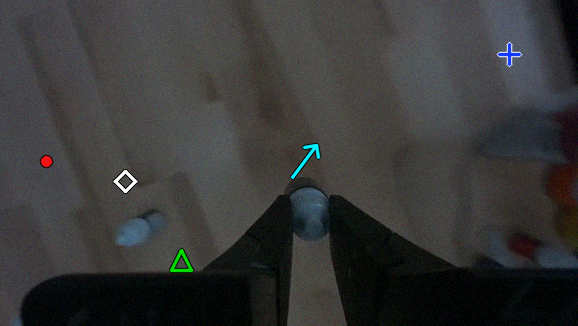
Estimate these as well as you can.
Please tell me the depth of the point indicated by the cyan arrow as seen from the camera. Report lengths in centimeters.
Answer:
23.4 cm
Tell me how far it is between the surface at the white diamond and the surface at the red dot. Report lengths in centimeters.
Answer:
6.5 cm
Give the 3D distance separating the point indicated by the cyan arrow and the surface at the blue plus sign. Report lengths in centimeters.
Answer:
17.1 cm
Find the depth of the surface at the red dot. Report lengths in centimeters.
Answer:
23.3 cm
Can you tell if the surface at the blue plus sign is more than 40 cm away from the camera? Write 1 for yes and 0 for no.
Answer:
0
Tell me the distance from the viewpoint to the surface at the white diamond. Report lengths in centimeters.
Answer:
23.4 cm
